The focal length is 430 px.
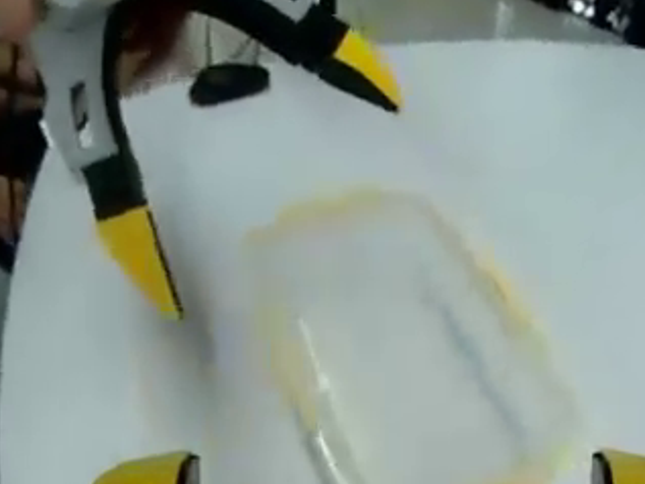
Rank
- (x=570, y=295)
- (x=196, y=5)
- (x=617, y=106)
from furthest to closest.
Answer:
(x=617, y=106)
(x=570, y=295)
(x=196, y=5)

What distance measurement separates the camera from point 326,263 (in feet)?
1.01

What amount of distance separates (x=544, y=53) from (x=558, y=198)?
0.42 meters

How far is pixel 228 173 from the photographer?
384mm

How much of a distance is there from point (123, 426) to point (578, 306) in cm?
31.8

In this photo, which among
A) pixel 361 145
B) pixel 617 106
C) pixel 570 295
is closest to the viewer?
pixel 570 295

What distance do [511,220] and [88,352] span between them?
34.0cm

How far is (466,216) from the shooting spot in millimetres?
335

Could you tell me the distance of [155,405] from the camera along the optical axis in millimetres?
235

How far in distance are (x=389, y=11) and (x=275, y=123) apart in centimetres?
295.9

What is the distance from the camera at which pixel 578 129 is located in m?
0.44

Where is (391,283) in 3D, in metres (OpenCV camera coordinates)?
(0.047, 0.029, 0.292)

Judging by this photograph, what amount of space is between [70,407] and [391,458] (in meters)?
0.20

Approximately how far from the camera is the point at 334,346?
26.0 cm

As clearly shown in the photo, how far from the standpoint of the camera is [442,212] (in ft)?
1.12

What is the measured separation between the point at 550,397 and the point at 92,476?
283mm

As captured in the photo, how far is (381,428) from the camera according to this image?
8.76 inches

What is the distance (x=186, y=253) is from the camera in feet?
1.05

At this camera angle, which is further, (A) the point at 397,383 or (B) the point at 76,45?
(A) the point at 397,383

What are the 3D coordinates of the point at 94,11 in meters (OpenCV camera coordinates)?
(-0.094, -0.090, 0.136)

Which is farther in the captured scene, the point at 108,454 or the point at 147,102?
the point at 147,102

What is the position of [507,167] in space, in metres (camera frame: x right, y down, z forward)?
(0.176, -0.073, 0.383)
